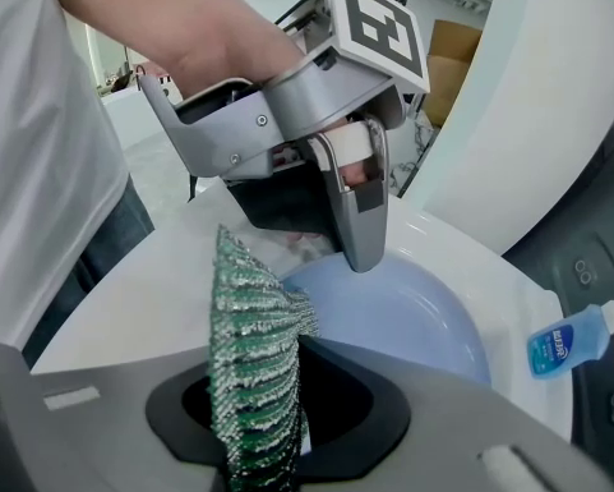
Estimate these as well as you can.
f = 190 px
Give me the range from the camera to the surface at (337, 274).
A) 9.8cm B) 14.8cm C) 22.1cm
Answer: B) 14.8cm
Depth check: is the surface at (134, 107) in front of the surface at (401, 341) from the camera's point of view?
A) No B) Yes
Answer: A) No
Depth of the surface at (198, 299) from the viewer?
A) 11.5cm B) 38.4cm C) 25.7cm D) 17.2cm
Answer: A) 11.5cm
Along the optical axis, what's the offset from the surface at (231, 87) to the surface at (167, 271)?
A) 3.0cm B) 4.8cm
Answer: B) 4.8cm
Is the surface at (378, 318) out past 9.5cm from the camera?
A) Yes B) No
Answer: A) Yes
